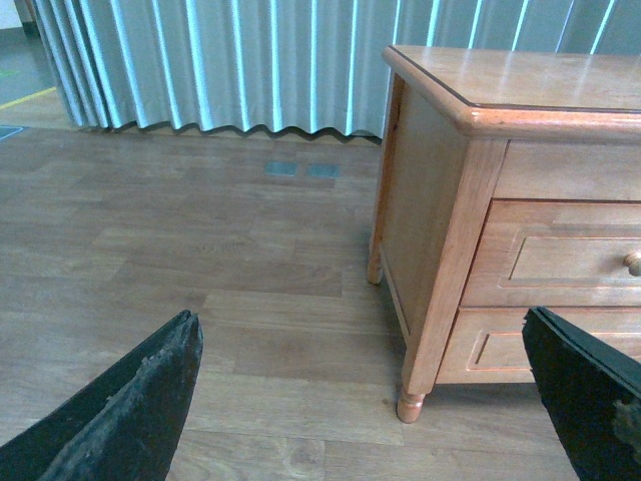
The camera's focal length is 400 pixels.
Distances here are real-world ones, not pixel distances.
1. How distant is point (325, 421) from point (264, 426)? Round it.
10 centimeters.
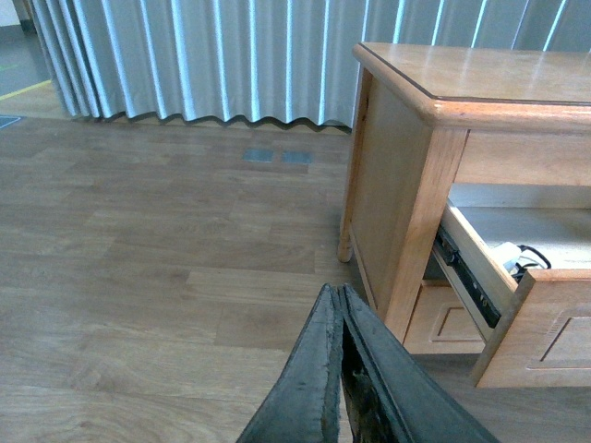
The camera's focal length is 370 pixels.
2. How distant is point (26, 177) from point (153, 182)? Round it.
49 centimeters.
